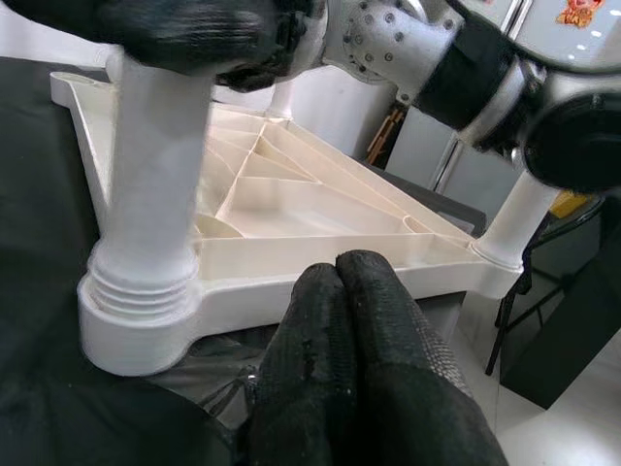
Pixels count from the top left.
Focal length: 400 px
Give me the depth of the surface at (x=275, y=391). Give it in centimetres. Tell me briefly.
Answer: 6.2 cm.
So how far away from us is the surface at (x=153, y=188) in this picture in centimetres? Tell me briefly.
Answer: Maybe 16.6 cm.
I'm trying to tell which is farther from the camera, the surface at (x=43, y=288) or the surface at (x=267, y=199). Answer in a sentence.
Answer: The farther one is the surface at (x=267, y=199).
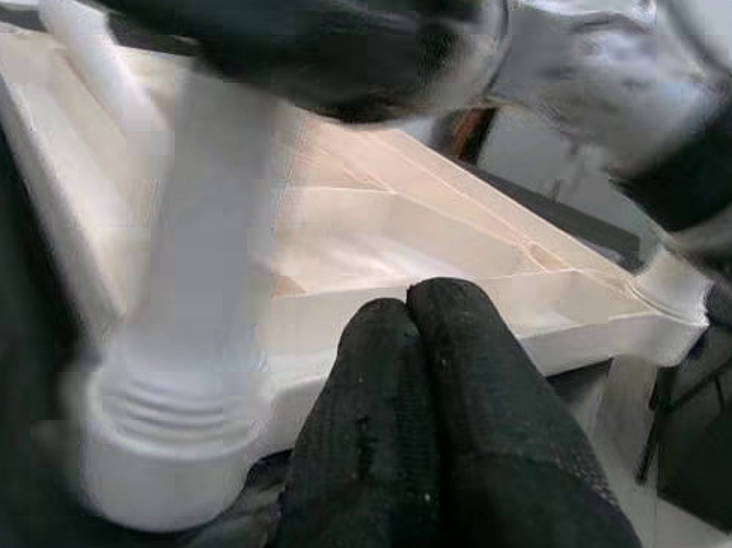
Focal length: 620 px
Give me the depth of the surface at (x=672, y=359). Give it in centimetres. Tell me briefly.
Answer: 36.6 cm.
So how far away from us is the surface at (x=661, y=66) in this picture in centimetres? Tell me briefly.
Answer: Maybe 21.9 cm.
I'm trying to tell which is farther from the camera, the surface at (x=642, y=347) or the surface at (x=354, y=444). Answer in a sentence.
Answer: The farther one is the surface at (x=642, y=347).
